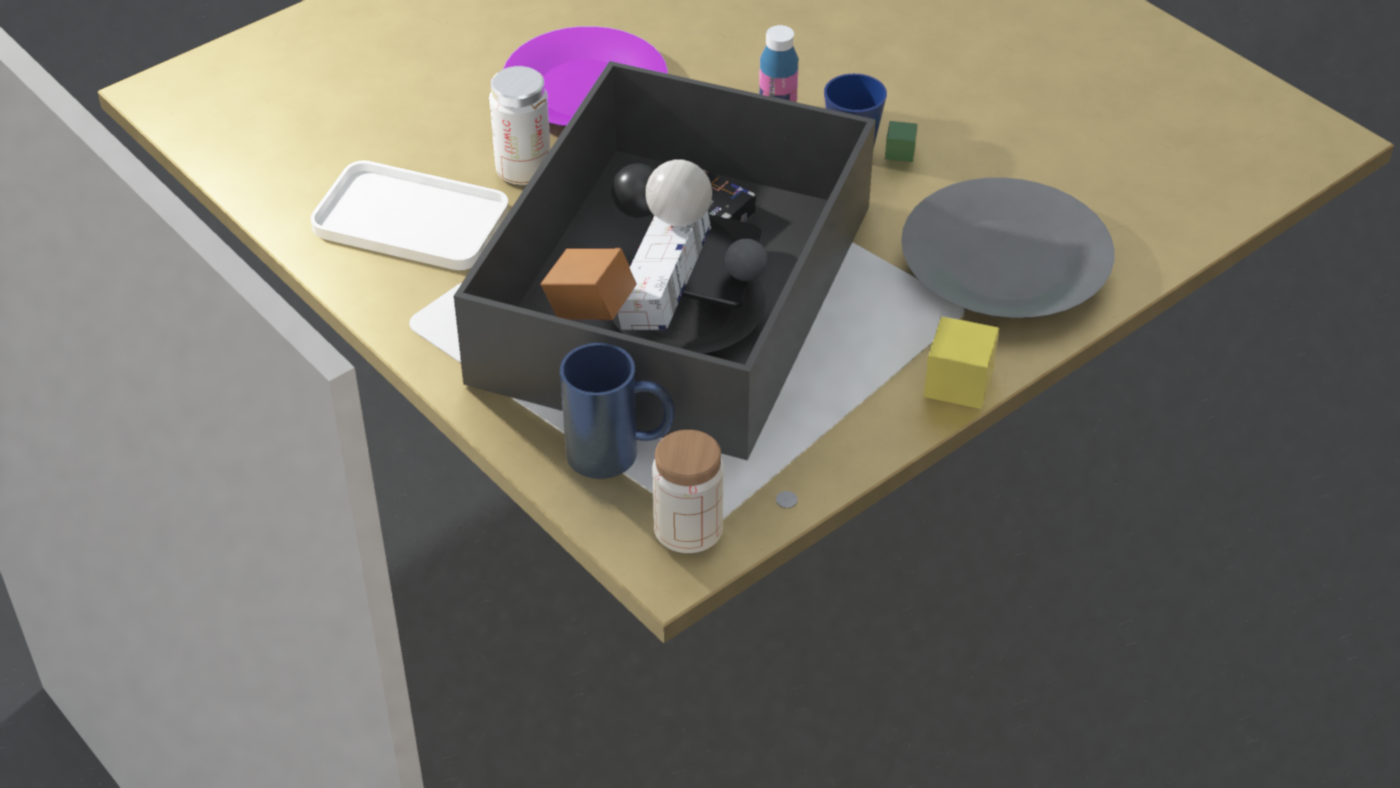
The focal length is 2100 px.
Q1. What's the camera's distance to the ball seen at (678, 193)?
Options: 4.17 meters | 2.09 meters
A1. 2.09 meters

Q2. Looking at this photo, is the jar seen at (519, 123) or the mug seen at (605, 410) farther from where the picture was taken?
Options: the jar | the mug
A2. the jar

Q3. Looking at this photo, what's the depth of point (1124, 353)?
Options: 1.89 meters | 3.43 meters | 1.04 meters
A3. 3.43 meters

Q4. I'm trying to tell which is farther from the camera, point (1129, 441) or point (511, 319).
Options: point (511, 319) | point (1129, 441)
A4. point (1129, 441)

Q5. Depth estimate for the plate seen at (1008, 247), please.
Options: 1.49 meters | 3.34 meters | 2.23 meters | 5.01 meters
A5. 2.23 meters

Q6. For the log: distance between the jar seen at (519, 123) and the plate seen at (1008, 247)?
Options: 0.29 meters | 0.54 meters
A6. 0.54 meters

